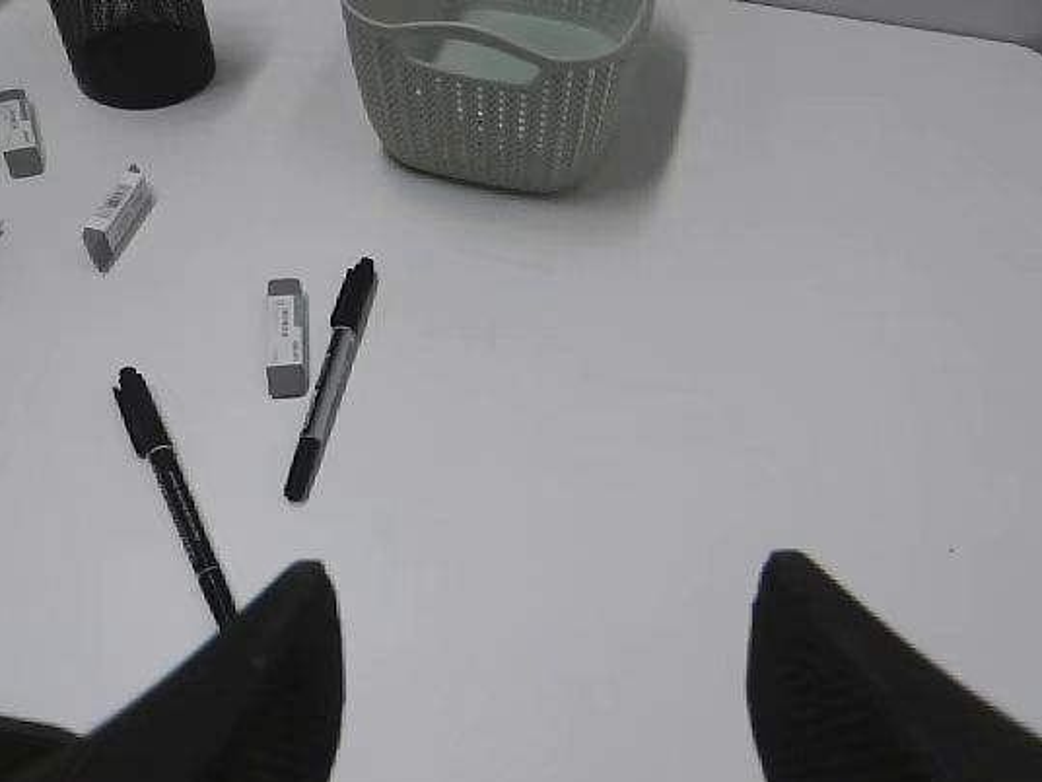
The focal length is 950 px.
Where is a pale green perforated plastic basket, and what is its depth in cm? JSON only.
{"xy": [490, 92], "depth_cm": 45.7}
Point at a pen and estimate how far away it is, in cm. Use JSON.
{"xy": [360, 281], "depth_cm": 45.6}
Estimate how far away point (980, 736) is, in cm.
7.9
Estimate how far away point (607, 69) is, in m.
0.448
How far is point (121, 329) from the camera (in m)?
0.436
